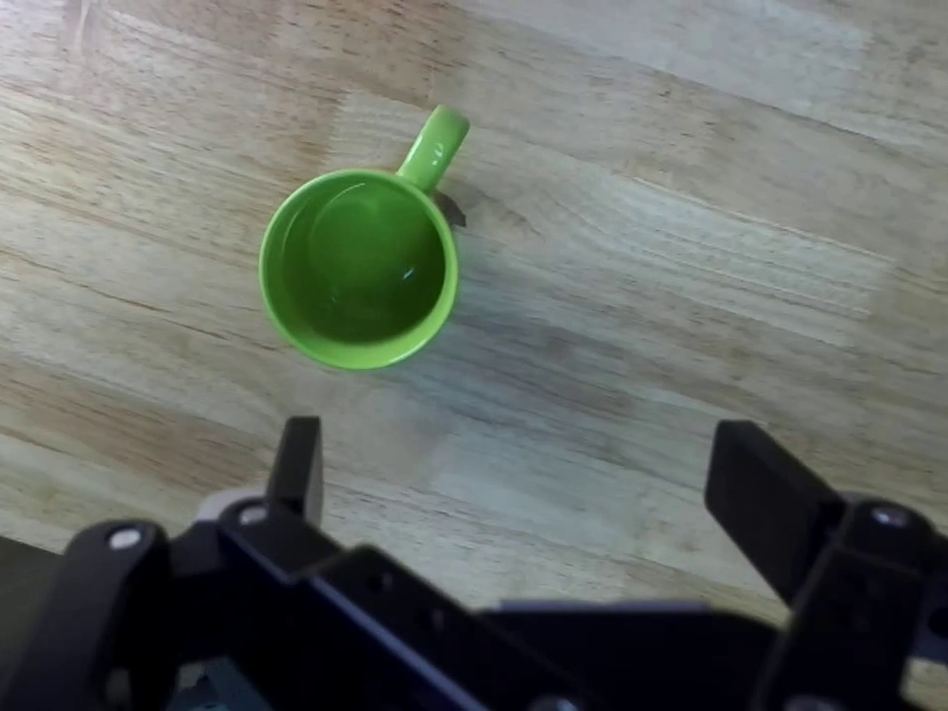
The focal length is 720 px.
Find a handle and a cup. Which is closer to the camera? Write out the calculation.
Handle: at (443, 131), depth ≈ 30.6 cm
Cup: at (360, 260), depth ≈ 39.9 cm
Comparison: 30.6 < 39.9
Answer: handle
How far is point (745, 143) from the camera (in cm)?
36.9
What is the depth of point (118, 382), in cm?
43.3
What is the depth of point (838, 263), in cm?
38.1
